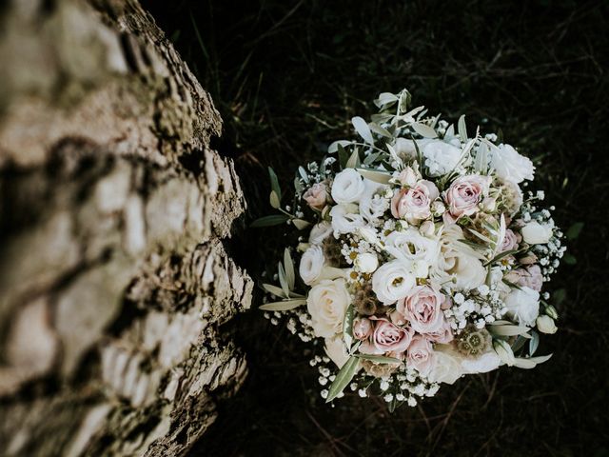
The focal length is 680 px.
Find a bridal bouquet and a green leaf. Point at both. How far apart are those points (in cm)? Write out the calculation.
Bridal bouquet: pixel (414, 258), depth ≈ 60.7 cm
Green leaf: pixel (283, 305), depth ≈ 67.2 cm
Offset across the image ≈ 13.0 cm
Depth offset = 67.2 - 60.7 = 6.5 cm
Straight-line distance = √(offset across the image² + depth offset²) = √(13.0² + 6.5²) = 14.5 cm
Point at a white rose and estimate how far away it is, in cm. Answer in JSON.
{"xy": [327, 307], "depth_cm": 63.9}
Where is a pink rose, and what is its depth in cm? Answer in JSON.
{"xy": [387, 338], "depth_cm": 62.3}
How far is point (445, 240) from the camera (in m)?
0.63
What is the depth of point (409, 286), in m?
0.60
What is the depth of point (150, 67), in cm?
54.3
